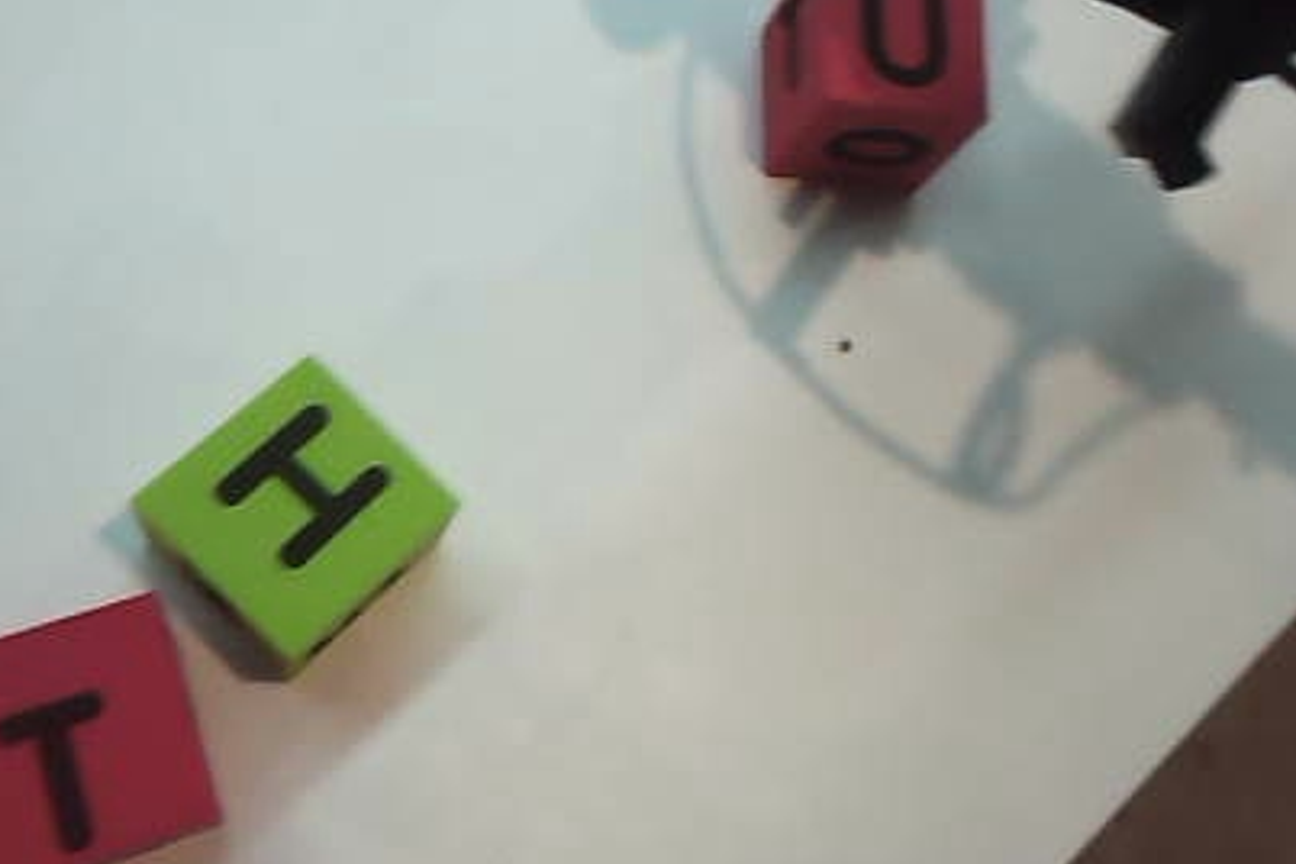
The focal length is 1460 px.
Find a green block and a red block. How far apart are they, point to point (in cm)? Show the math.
Green block: at (301, 504), depth ≈ 33.3 cm
Red block: at (59, 730), depth ≈ 30.6 cm
Difference across the image ≈ 6.2 cm
Depth difference = 33.3 - 30.6 = 2.7 cm
Distance = sqrt(difference across the image^2 + depth difference^2) = sqrt(6.2^2 + 2.7^2) = 6.8 cm
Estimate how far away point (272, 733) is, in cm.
36.4
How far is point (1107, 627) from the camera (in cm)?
43.6
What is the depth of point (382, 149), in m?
0.41
